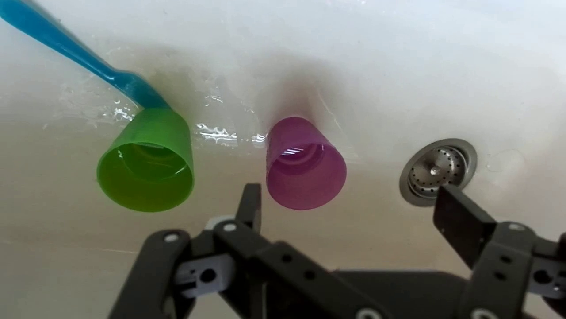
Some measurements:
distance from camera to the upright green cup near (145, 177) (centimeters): 32
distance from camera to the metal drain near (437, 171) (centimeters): 44
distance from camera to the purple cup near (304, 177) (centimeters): 34
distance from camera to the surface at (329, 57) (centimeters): 34
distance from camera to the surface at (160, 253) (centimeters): 10
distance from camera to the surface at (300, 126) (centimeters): 34
